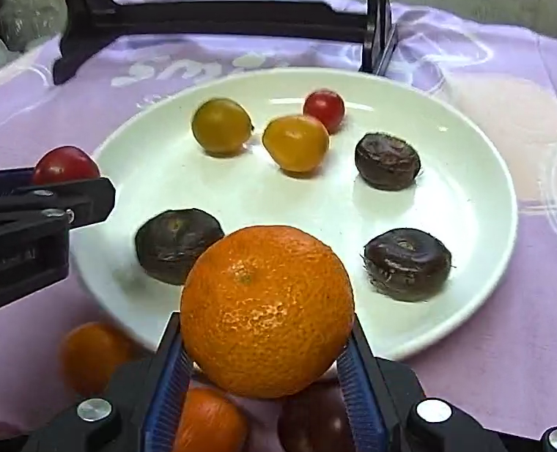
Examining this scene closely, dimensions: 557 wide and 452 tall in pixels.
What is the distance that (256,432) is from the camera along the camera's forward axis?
0.588ft

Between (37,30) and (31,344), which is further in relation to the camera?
(37,30)

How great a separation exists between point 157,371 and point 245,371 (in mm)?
20

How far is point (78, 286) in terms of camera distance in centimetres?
24.2

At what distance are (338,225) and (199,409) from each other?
14.0 centimetres

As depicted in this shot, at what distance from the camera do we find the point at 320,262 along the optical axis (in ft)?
0.359

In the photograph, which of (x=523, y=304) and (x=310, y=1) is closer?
(x=523, y=304)

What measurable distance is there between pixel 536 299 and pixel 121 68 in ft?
1.451

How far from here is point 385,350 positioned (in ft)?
0.550

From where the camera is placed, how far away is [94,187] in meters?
0.169

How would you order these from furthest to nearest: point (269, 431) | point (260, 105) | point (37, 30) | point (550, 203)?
1. point (37, 30)
2. point (260, 105)
3. point (550, 203)
4. point (269, 431)

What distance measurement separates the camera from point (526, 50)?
39.0 centimetres

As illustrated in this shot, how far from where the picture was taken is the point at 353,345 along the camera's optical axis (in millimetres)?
105

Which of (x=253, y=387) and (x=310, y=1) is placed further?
(x=310, y=1)

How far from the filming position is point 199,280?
0.358ft

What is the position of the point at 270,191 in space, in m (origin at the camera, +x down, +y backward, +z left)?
(-0.022, -0.283, 0.005)

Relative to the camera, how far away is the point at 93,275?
208 millimetres

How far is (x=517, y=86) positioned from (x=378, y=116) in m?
0.145

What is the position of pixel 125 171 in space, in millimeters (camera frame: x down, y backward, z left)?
(-37, -289, 102)

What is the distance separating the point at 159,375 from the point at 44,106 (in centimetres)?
40.9

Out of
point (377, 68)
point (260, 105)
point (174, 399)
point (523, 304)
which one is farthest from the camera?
point (377, 68)

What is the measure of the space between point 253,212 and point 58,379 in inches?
5.78

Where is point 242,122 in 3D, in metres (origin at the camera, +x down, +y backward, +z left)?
(-0.069, -0.298, 0.024)
